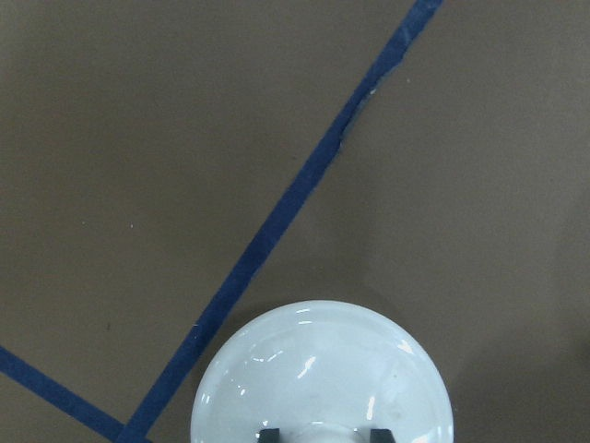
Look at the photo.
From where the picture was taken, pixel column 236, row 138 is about 0.180 meters away.
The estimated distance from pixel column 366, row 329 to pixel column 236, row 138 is 0.096 meters.
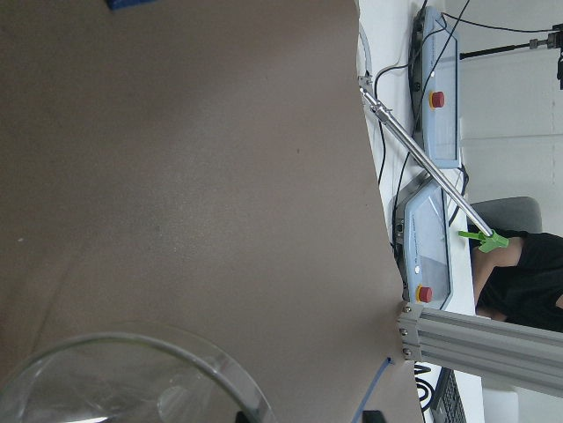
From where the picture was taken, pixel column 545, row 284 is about 1.614 meters away.
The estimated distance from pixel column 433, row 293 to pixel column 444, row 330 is 0.432 meters.
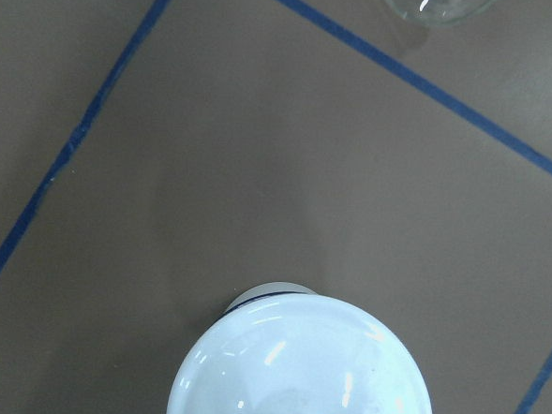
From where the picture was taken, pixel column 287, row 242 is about 0.328 meters away.
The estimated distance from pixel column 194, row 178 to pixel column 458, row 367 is 0.246 meters.
